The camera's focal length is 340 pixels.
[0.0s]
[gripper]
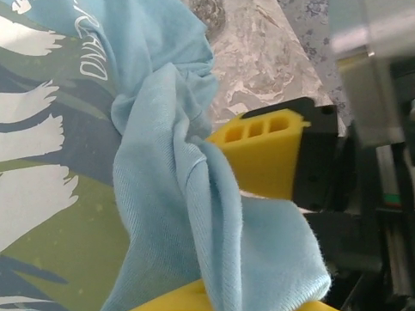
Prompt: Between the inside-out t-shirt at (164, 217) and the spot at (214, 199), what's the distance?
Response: roughly 0.027 m

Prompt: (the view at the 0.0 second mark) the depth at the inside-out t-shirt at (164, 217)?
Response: roughly 0.107 m

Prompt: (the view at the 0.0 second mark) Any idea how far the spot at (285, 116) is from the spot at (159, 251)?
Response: roughly 0.091 m

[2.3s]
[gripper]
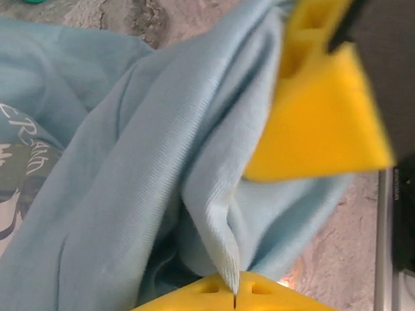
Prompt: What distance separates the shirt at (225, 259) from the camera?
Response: roughly 0.078 m

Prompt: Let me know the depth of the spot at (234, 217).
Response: roughly 0.090 m

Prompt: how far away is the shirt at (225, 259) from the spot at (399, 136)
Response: roughly 0.052 m

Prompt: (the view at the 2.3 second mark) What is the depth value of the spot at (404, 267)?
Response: roughly 0.312 m

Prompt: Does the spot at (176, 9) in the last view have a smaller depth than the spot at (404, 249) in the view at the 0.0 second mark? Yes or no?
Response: no

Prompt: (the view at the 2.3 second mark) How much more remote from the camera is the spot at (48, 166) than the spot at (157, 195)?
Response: roughly 0.167 m

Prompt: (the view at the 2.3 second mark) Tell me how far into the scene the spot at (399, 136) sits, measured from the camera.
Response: roughly 0.079 m

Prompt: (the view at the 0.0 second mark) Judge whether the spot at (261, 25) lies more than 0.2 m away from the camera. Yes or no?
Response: yes

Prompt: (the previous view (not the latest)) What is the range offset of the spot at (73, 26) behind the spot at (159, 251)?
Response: roughly 0.116 m

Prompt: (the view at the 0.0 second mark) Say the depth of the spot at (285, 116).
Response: roughly 0.161 m

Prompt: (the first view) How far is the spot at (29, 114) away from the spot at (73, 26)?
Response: roughly 0.063 m

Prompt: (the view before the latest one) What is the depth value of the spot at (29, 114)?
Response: roughly 0.217 m

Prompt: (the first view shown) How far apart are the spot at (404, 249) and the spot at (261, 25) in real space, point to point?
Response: roughly 0.419 m

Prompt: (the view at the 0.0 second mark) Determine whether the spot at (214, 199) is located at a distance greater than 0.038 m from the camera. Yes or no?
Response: yes

